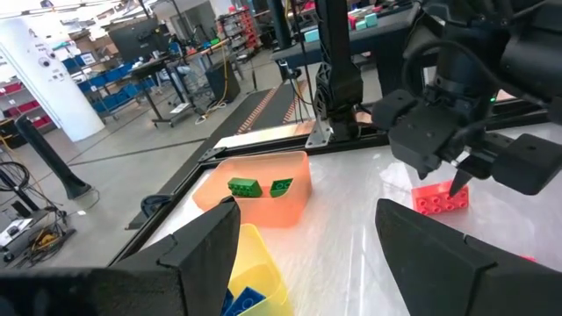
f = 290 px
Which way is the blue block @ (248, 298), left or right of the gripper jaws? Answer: left
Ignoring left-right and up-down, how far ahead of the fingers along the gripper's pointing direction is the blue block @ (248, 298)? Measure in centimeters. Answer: 15.4
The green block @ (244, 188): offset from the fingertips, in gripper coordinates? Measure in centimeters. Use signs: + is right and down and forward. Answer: (-8.2, 16.8, 37.1)
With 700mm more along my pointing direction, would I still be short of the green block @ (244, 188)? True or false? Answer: False.
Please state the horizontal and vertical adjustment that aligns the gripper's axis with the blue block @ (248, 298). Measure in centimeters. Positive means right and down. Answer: (-5.0, 20.2)
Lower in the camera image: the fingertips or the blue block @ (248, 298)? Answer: The blue block @ (248, 298).
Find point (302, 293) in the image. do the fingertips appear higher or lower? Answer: Higher.
